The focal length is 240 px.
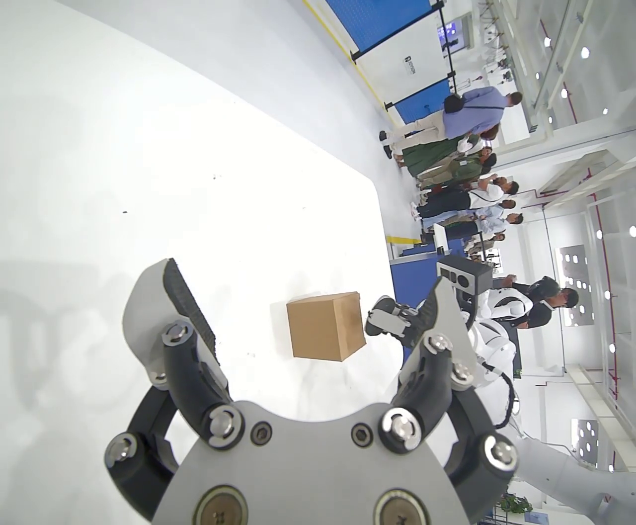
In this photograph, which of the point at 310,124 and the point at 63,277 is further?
the point at 310,124

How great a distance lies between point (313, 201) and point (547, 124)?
24.120 ft

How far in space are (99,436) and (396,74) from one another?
4.614 meters

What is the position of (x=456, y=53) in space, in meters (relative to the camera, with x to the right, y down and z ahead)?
(3.236, -4.738, 4.838)

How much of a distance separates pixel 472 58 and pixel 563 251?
15.935 feet

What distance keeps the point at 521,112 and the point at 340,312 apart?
784.1cm

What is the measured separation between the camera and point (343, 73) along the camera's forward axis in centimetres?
263.4

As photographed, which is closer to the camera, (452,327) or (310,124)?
(452,327)

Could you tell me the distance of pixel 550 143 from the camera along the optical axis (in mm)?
4611

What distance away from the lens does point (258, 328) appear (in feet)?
0.997

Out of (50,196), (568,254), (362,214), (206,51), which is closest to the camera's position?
(50,196)

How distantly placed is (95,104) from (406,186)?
4.797 metres

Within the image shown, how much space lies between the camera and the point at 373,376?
1.838ft

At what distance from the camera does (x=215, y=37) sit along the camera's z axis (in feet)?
3.915

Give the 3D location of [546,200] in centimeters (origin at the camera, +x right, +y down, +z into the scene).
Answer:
(578.4, -166.9, 540.8)

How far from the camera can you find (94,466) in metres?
0.156

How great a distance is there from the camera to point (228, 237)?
0.288m

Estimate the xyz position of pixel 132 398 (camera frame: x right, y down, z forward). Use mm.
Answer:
(-145, 106, 185)

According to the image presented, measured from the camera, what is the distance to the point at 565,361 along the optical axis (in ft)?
15.248

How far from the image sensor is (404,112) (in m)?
4.214

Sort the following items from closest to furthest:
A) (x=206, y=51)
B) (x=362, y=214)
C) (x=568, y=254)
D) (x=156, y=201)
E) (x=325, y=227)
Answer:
1. (x=156, y=201)
2. (x=325, y=227)
3. (x=362, y=214)
4. (x=206, y=51)
5. (x=568, y=254)

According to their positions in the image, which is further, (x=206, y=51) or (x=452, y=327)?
(x=206, y=51)

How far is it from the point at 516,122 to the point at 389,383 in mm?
7539
